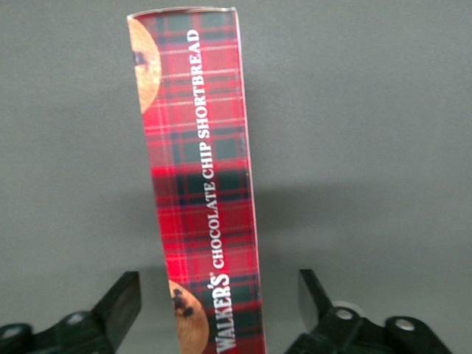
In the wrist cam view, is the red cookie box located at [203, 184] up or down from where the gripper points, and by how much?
Up by 5.8 centimeters
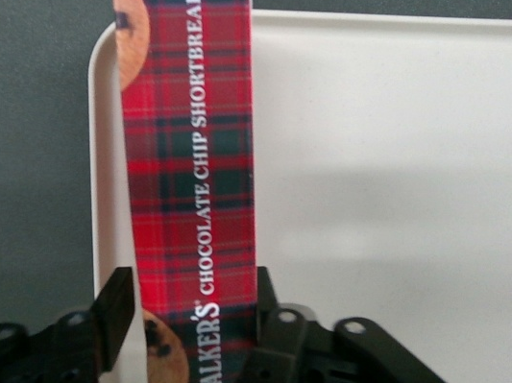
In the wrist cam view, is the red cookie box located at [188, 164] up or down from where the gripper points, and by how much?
Up by 5.9 centimeters
